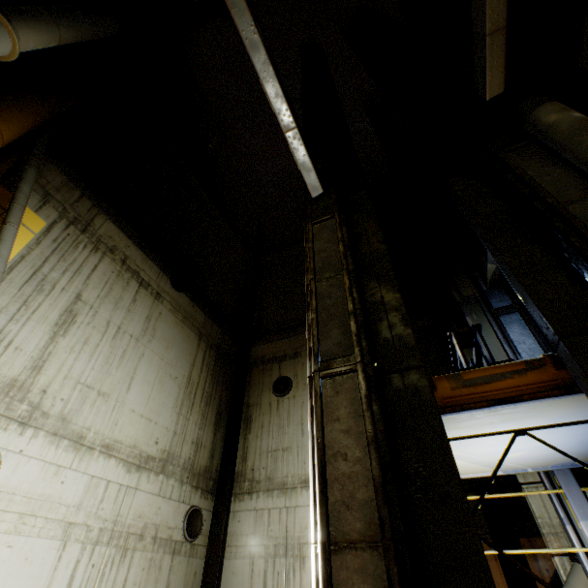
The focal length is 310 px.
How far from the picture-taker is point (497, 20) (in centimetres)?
416

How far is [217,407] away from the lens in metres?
11.1

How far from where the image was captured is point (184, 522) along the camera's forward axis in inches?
328

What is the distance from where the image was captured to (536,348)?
21.2ft

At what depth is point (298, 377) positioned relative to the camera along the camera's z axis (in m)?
11.6

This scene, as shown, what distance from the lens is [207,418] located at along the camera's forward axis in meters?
10.4

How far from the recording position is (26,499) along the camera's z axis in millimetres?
5484

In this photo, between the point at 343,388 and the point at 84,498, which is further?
the point at 84,498

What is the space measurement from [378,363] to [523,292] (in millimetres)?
1822

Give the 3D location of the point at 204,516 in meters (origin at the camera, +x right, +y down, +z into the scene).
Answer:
(-2.63, 6.58, 9.11)

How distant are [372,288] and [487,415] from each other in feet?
6.64

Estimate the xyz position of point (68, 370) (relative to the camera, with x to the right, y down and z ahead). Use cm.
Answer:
(-492, 167, 676)

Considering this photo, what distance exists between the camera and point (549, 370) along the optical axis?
3221mm

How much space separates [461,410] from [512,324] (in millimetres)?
4812

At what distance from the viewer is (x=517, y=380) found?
3.29 meters

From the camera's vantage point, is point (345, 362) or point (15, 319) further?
point (15, 319)

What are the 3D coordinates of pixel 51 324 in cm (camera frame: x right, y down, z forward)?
(-524, 65, 673)

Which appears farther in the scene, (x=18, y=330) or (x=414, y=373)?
(x=18, y=330)

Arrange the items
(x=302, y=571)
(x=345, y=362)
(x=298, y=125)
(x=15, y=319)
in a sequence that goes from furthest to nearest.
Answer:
(x=302, y=571), (x=15, y=319), (x=298, y=125), (x=345, y=362)

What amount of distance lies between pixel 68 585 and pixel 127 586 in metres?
1.42

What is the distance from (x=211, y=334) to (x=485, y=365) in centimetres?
993

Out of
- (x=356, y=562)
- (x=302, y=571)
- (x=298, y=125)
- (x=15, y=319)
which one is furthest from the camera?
(x=302, y=571)

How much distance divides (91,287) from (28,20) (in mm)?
5182
